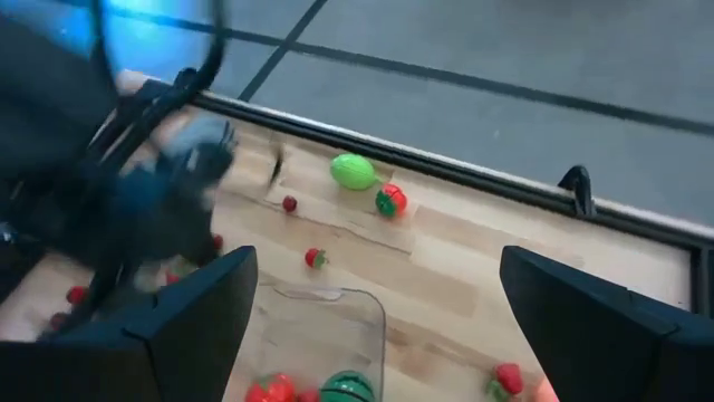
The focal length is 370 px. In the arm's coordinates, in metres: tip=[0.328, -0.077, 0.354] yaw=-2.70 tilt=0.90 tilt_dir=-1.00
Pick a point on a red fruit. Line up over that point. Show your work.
Red fruit: at (273, 383)
Where the gripper would land: (412, 373)
Offset right in the image ≈ -0.150 m
Offset up in the image ≈ -0.013 m
Image right, in the arm's axes = (cos(yaw), sin(yaw)) = (cos(-2.70), sin(-2.70)) = (-0.904, -0.427)
Image up, in the arm's axes = (-sin(yaw), cos(yaw)) = (0.427, -0.904)
Move = offset right * image right + offset up * image up = -0.150 * (-0.904, -0.427) + (-0.013) * (0.427, -0.904) = (0.130, 0.076) m
Goal = tip + move = (0.328, -0.077) + (0.130, 0.076) = (0.458, -0.001) m
Distance to move = sqrt(0.130^2 + 0.076^2) = 0.151 m
Lined up already (within 0.02 m)? 0.151 >= 0.02, so no
